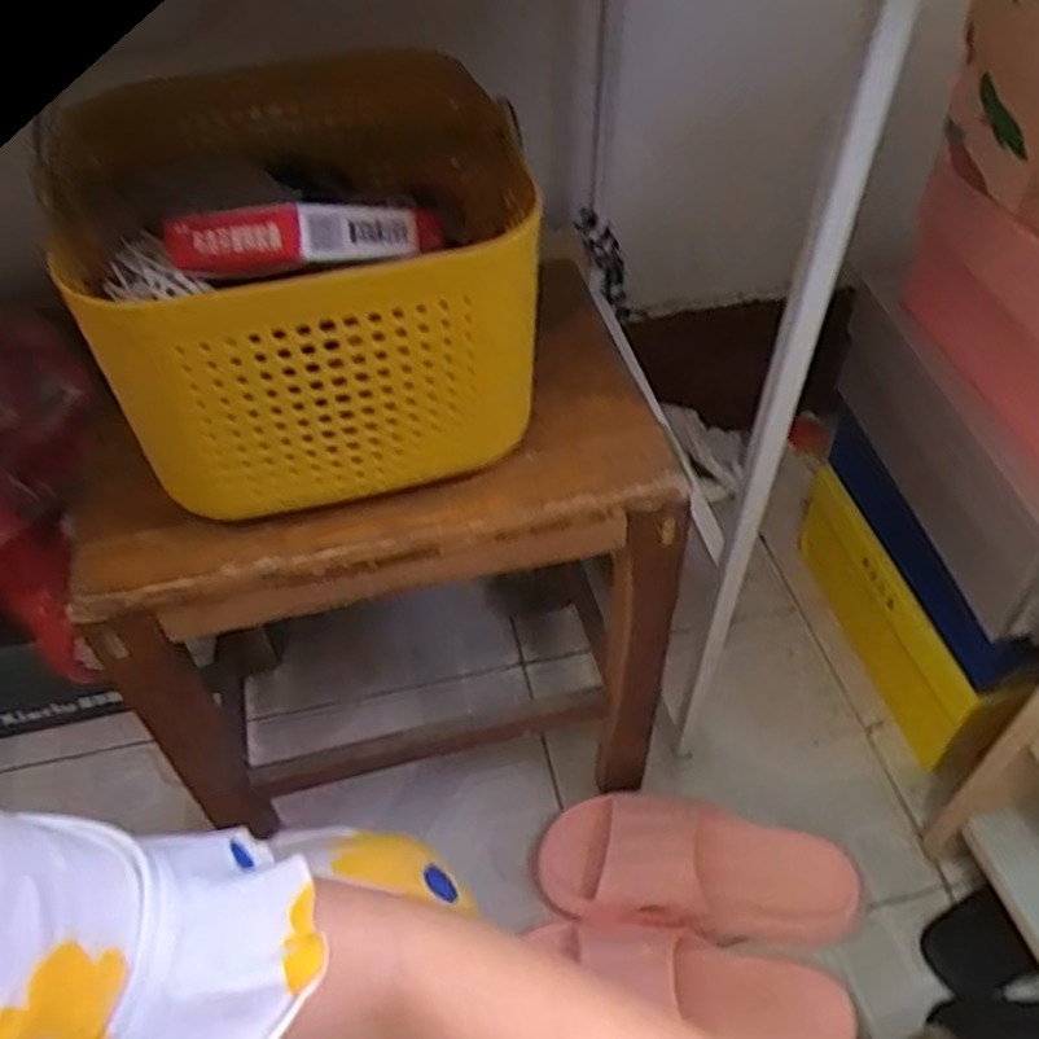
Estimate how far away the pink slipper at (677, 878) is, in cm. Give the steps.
Opposite edges: (538, 845), (861, 892)
Physical size across the line of sight ≈ 27.6 cm
Size in pixels = √((861 - 538)² + (892 - 845)²) = 326 px
Focal length ≈ 910 px
Depth = focal length × physical size / size in pixels = 910 × 27.6 / 326 = 77.0 cm
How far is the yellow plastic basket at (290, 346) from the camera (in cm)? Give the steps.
Opposite edges: (50, 277), (539, 277)
Physical size across the line of sight ≈ 28.3 cm
Size in pixels = 539 - 50 = 489 px
Depth = focal length × physical size / size in pixels = 910 × 28.3 / 489 = 52.7 cm
